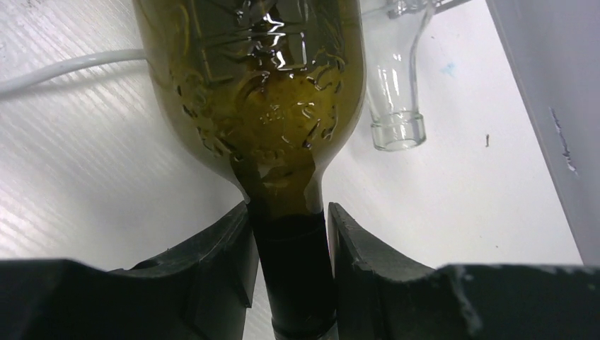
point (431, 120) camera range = 24.6 cm.
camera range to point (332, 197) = 20.4 cm.
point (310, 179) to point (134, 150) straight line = 9.4 cm.
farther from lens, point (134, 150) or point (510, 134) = Point (510, 134).
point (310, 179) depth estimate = 10.4 cm.
